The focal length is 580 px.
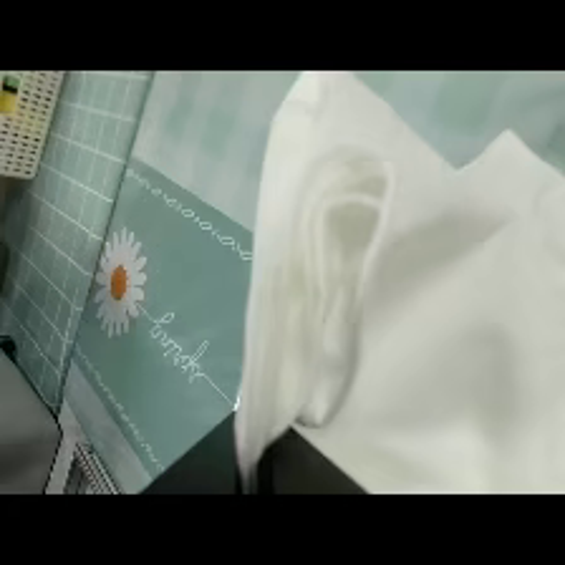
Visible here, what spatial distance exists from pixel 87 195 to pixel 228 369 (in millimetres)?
391

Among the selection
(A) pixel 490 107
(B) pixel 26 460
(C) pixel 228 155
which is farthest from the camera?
(B) pixel 26 460

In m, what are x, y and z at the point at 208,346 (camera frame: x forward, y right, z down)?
(0.516, -0.033, 0.029)

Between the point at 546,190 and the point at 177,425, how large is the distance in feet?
1.22

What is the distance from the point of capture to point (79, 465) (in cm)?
72.0

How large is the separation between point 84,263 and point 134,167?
0.537 ft

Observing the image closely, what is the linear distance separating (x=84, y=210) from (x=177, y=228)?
0.25 metres

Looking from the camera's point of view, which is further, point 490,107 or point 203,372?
point 203,372

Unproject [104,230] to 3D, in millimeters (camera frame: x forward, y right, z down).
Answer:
(712, -173, -103)

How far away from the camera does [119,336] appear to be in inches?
25.97

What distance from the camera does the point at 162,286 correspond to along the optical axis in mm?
590

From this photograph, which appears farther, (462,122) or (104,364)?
(104,364)

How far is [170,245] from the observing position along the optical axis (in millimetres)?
584

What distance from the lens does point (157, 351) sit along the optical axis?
58.9 centimetres

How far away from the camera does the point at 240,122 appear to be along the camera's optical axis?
0.50 m

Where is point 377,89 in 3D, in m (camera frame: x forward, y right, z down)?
(0.379, 0.086, -0.147)

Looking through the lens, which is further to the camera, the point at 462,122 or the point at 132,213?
the point at 132,213

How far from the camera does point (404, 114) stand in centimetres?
36.0

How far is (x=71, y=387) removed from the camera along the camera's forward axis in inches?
29.75

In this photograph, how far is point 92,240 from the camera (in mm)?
741

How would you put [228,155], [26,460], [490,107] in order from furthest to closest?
[26,460]
[228,155]
[490,107]

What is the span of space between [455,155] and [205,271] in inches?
10.18

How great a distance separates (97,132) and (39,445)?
40.8cm
